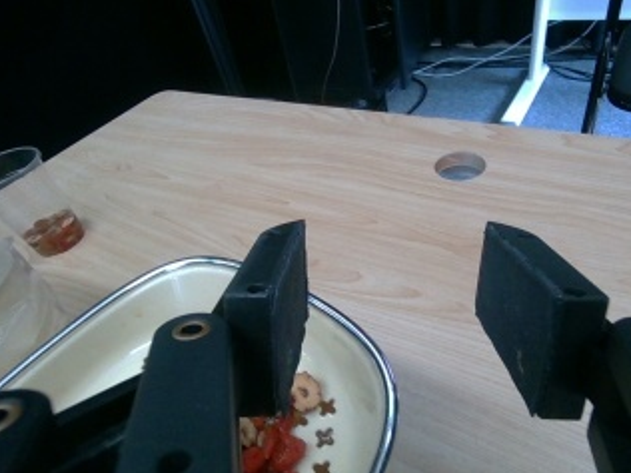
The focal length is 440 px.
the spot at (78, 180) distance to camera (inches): 23
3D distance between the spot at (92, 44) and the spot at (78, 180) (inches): 37
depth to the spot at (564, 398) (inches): 3
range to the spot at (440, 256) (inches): 13
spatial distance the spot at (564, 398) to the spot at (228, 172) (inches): 19
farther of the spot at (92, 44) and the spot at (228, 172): spot at (92, 44)
